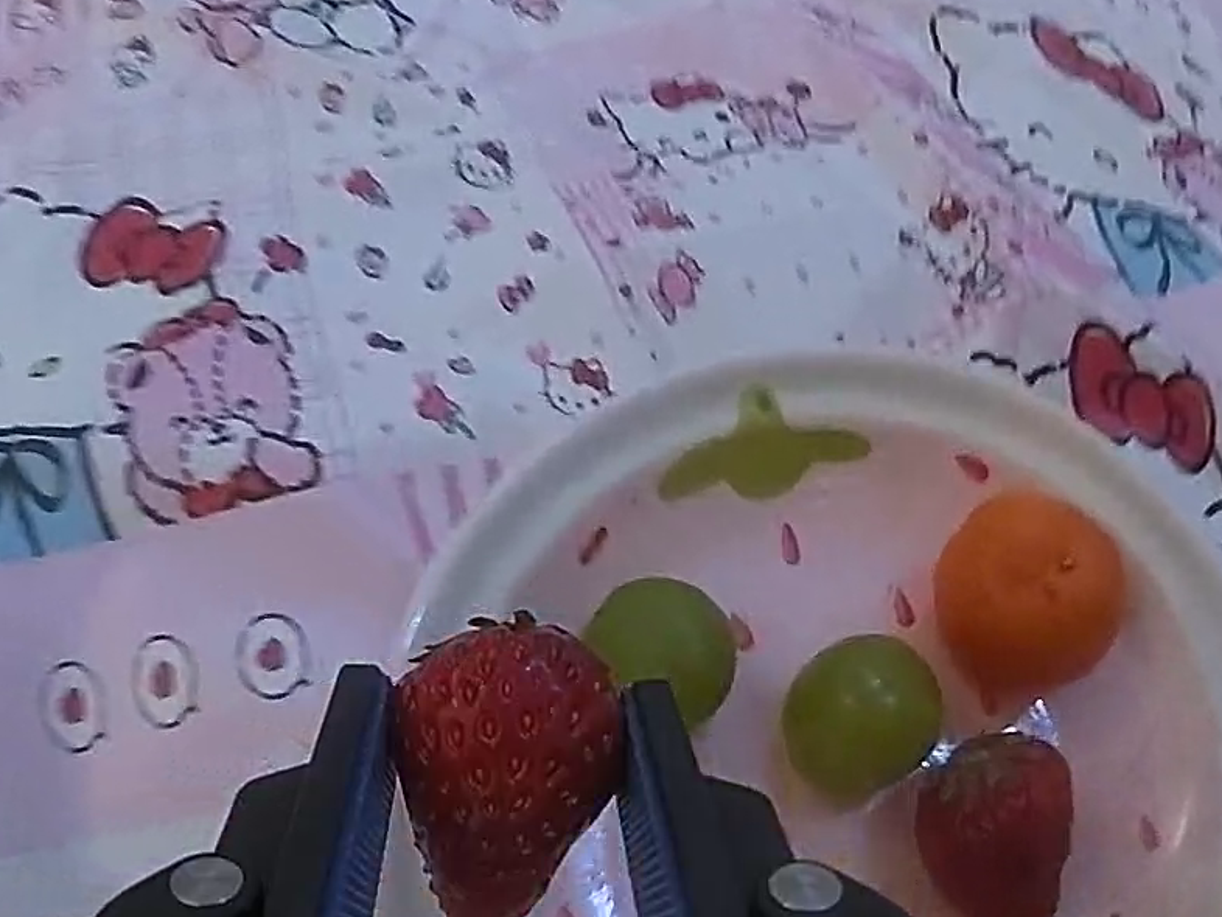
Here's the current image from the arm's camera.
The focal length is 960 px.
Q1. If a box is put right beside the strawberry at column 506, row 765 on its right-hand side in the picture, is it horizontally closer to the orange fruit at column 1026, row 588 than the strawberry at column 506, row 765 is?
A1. yes

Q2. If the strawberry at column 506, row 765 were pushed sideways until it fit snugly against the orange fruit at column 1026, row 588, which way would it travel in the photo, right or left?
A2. right

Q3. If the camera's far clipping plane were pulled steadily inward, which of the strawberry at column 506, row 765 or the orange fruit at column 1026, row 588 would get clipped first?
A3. the orange fruit

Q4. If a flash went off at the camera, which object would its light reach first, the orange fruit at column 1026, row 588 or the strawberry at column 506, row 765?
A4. the strawberry

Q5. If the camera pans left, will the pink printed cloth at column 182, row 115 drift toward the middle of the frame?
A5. yes

